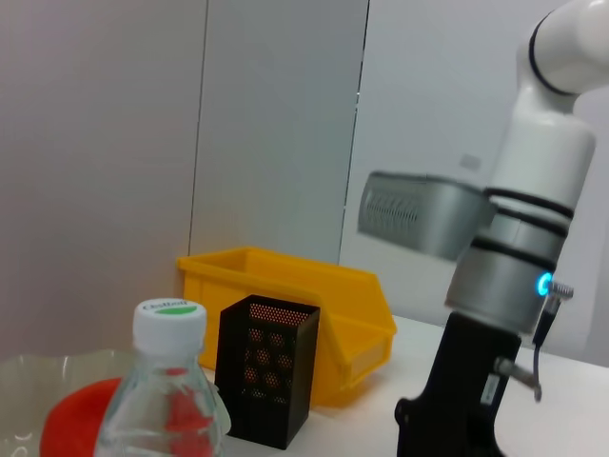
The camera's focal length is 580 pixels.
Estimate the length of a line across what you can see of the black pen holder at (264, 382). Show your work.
True span ≈ 9.2 cm
Edges: (216, 366), (312, 377)
Apparent span = √((312 - 216)² + (377 - 366)²) = 97 px
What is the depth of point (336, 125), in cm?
91.4
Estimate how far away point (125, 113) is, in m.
0.543
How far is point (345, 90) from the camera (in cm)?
92.1
